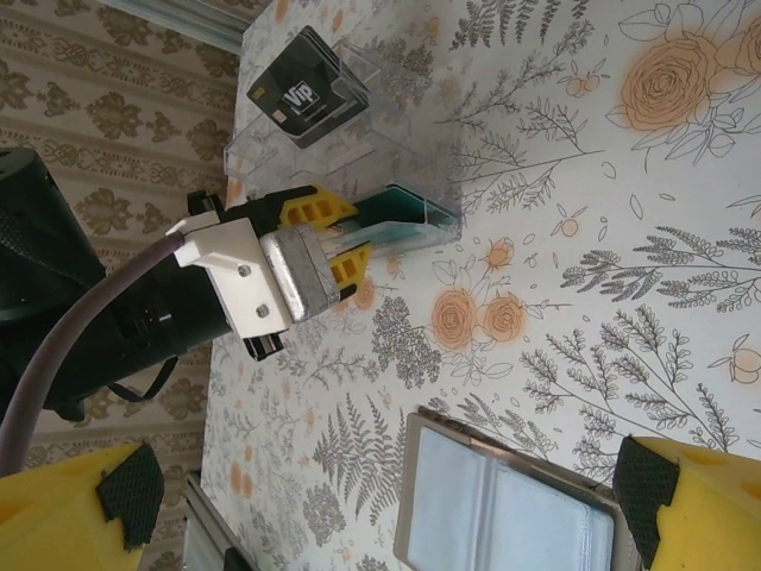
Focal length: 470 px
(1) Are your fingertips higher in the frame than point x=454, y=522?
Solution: yes
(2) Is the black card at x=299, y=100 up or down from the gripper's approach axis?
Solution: up
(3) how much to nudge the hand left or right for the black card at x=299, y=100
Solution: left by 5.5 centimeters
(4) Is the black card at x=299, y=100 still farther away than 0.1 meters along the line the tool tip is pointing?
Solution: yes
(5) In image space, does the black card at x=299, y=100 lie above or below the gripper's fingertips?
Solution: above
